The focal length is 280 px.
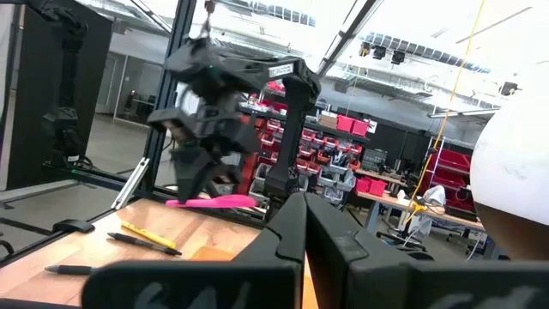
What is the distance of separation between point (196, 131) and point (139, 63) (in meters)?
4.919

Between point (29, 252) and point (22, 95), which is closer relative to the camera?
point (29, 252)

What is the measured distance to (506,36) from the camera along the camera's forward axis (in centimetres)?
336.7

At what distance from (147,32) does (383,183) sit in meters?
4.383

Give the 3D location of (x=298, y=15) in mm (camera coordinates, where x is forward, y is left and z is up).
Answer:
(3842, -309, 1947)

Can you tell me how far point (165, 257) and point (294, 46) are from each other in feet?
14.766

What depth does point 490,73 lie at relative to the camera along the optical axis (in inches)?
155.41

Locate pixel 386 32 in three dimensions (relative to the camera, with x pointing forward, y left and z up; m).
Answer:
(3.801, -1.522, 1.706)

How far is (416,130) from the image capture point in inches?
172.89

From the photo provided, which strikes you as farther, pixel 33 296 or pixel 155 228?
pixel 155 228

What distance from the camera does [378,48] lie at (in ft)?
13.635

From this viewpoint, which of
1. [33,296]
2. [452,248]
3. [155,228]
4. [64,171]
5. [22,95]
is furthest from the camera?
[452,248]

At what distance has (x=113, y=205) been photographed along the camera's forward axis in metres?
0.630

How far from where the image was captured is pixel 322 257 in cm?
7.7

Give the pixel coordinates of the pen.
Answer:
(210, 202)

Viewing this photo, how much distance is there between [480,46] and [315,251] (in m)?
4.655

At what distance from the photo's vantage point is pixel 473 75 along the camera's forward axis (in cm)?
403.7

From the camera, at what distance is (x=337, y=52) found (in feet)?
13.596
